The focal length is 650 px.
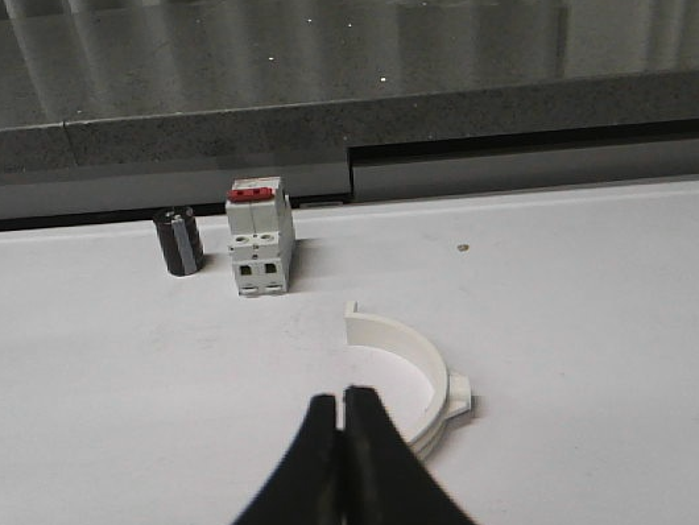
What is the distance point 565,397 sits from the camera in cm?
35.0

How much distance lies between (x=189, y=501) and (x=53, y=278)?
0.270 meters

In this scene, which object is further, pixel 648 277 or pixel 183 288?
pixel 183 288

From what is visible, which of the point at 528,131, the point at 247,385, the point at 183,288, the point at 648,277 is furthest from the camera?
the point at 528,131

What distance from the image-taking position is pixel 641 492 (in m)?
0.295

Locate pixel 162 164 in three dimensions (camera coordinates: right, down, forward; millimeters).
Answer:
(-160, -84, 555)

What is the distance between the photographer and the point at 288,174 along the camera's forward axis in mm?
566

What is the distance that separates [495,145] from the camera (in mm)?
556

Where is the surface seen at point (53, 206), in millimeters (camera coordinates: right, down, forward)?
(-267, -51, 586)

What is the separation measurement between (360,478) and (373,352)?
0.312 meters

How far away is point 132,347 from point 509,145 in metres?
0.344

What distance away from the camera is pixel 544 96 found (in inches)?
19.87

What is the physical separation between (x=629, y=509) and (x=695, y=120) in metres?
0.372

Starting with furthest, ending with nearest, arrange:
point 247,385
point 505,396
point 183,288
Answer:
point 183,288
point 247,385
point 505,396

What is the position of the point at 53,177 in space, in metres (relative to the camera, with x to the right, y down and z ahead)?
(-0.260, -0.075, 0.569)

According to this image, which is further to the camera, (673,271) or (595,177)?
(595,177)

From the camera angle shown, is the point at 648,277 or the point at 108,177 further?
the point at 108,177

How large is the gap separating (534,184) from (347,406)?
492mm

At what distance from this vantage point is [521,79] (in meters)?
0.511

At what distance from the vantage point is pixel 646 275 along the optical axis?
440 millimetres

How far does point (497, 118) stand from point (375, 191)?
122 mm

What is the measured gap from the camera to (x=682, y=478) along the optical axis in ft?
0.983

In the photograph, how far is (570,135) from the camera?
54.7 cm
